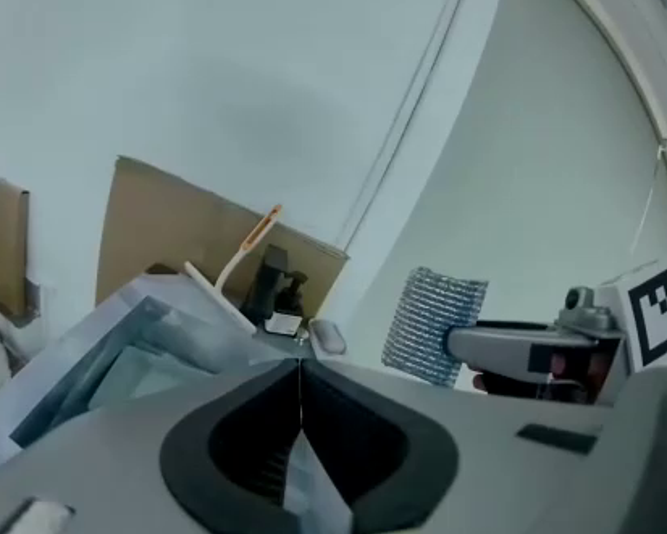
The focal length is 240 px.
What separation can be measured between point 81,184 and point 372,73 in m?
0.80

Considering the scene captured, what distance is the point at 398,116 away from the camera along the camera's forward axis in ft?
1.64

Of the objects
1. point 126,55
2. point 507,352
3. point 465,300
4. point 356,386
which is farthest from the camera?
point 126,55

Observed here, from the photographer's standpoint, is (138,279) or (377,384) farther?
(138,279)

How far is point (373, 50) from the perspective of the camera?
1.441ft

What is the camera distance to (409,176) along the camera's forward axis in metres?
0.54

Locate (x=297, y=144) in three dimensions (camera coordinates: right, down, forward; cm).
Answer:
(-7.3, -27.0, 49.1)

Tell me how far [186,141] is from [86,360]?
479 mm

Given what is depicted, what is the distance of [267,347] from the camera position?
47.5cm

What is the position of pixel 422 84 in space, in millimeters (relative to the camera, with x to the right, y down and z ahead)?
(224, -419, 478)

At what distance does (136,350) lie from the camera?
377 millimetres

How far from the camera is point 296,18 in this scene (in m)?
0.39

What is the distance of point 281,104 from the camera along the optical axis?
454 mm

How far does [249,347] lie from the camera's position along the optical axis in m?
0.47

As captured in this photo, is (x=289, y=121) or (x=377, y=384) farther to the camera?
(x=289, y=121)

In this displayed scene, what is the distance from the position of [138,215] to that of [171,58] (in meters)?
0.39

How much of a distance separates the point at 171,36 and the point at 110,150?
325 millimetres

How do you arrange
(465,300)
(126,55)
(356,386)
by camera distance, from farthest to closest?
(126,55) → (465,300) → (356,386)

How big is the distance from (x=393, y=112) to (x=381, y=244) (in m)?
0.31

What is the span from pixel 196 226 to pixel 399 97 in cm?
56.3

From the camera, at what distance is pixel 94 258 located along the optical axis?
50.1 cm

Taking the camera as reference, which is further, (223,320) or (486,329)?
(223,320)

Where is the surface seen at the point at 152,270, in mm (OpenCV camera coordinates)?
(-407, 15, 464)
